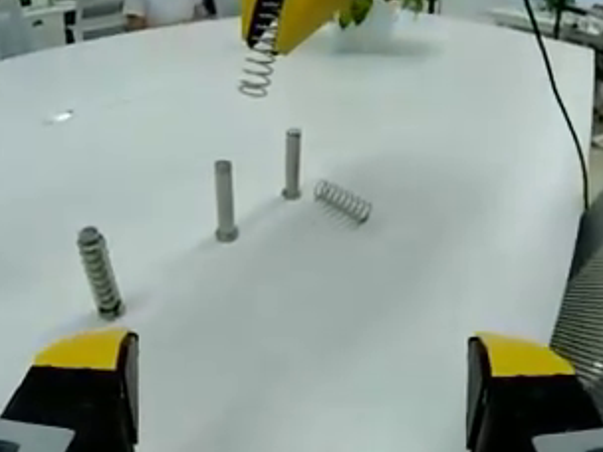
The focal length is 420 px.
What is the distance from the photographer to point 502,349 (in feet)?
0.327

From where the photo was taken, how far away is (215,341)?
224mm

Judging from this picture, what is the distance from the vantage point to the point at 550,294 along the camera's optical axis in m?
0.249

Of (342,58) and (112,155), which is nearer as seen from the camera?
(112,155)

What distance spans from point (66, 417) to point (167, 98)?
0.560 m

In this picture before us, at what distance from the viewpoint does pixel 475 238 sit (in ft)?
1.000

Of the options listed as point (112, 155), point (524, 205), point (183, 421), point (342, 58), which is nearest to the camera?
point (183, 421)

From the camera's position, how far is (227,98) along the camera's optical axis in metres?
0.566

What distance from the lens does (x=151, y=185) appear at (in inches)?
14.17

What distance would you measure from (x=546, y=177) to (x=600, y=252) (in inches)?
5.97

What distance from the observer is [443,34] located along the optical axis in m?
1.209

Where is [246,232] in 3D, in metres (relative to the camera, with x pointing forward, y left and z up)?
(0.308, 0.040, -0.006)

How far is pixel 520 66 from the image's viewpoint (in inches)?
34.01

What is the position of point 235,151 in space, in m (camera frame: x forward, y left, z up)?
(0.423, 0.069, 0.075)

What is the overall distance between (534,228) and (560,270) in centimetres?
5.6

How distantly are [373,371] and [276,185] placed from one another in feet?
0.667

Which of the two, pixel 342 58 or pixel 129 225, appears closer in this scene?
pixel 129 225

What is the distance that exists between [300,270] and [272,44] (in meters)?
0.145

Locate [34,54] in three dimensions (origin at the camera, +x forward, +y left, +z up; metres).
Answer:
(0.868, 0.706, 0.409)

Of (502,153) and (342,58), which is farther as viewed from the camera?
(342,58)

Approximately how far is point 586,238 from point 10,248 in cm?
46.0

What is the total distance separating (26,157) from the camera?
39.1cm

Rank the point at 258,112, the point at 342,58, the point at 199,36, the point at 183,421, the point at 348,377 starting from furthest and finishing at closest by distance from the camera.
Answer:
the point at 199,36
the point at 342,58
the point at 258,112
the point at 348,377
the point at 183,421
